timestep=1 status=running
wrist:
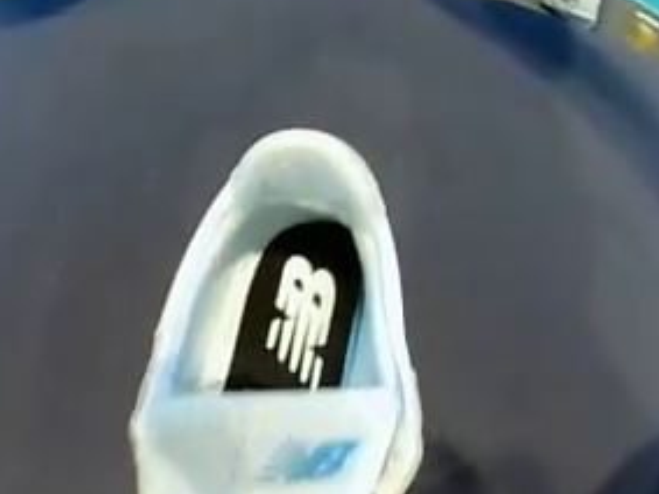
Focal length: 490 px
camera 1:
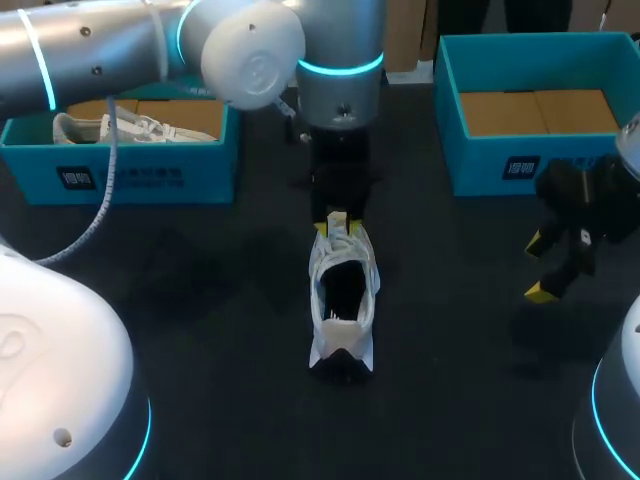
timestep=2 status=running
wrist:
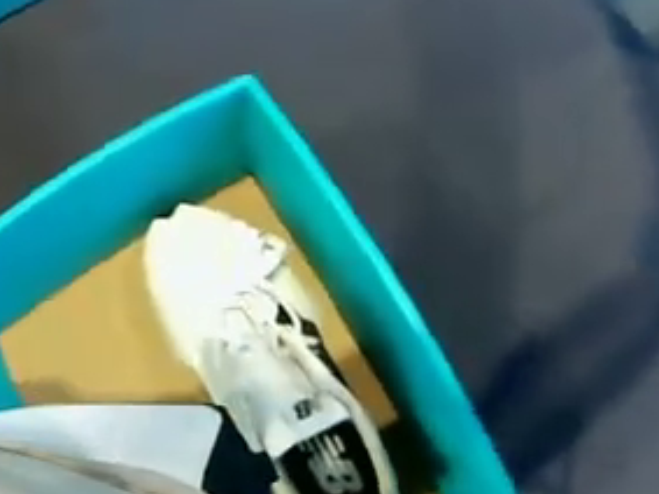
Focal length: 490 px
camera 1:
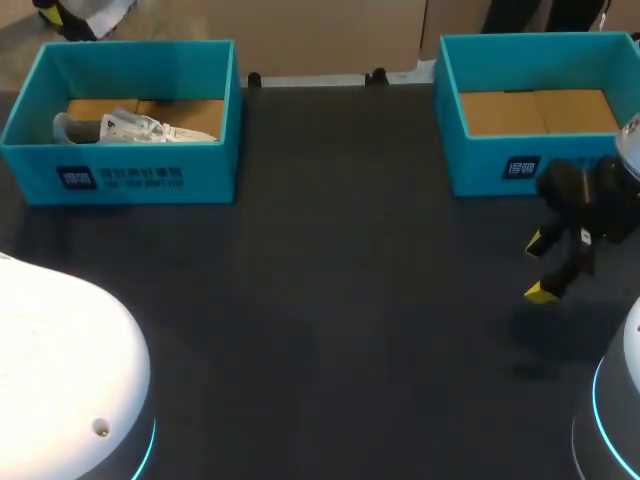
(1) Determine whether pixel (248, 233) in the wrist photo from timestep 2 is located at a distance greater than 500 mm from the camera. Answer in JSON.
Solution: {"estimate": false}
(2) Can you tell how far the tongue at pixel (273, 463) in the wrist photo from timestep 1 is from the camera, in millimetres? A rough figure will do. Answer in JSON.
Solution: {"estimate_mm": 143}
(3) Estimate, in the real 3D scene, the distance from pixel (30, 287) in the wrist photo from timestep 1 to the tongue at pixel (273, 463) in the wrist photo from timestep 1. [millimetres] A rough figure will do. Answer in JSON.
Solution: {"estimate_mm": 203}
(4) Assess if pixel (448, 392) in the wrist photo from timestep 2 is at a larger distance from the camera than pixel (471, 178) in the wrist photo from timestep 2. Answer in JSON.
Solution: {"estimate": false}
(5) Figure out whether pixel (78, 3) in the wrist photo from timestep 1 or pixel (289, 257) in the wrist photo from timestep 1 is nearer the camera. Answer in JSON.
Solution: {"estimate": "pixel (289, 257) in the wrist photo from timestep 1"}
